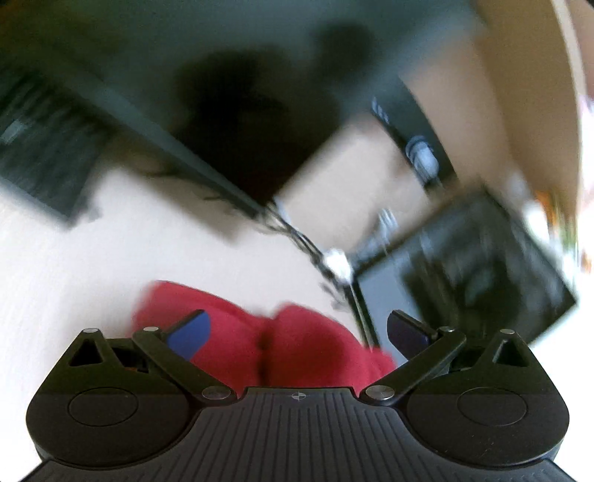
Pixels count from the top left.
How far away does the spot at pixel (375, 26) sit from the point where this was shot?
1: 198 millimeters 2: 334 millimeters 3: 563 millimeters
1
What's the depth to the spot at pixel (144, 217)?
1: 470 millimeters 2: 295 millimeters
2
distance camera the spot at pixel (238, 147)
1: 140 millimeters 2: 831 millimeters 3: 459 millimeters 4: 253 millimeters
4
